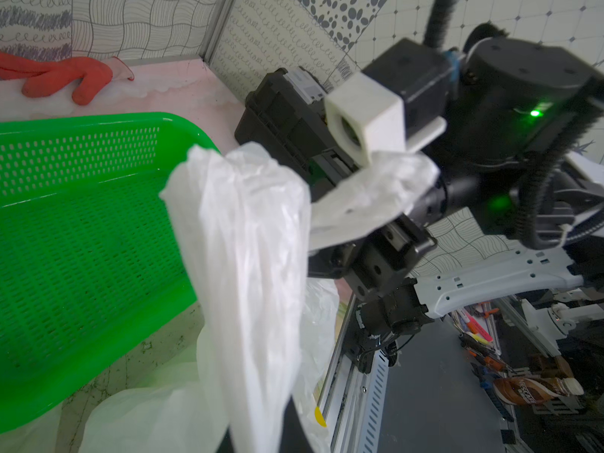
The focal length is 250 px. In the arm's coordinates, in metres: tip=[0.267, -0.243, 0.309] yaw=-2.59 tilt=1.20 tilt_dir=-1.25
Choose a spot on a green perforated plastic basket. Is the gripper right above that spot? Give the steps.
Green perforated plastic basket: pixel (47, 277)
Going straight down, the gripper lands at: (139, 413)
Error right in the image ≈ -0.140 m
Error up in the image ≈ 0.121 m
Image right, in the arm's axes = (cos(yaw), sin(yaw)) = (cos(-2.59), sin(-2.59)) = (-0.852, -0.524)
Image up, in the arm's axes = (-sin(yaw), cos(yaw)) = (0.524, -0.852)
Move = error right × image right + error up × image up = -0.140 × (-0.852, -0.524) + 0.121 × (0.524, -0.852) = (0.183, -0.030) m
Target = tip + move = (0.267, -0.243) + (0.183, -0.030) = (0.450, -0.273) m
Distance to move = √(0.183² + (-0.030)²) = 0.185 m
Lined up (within 0.02 m)? 0.185 ≥ 0.02, so no
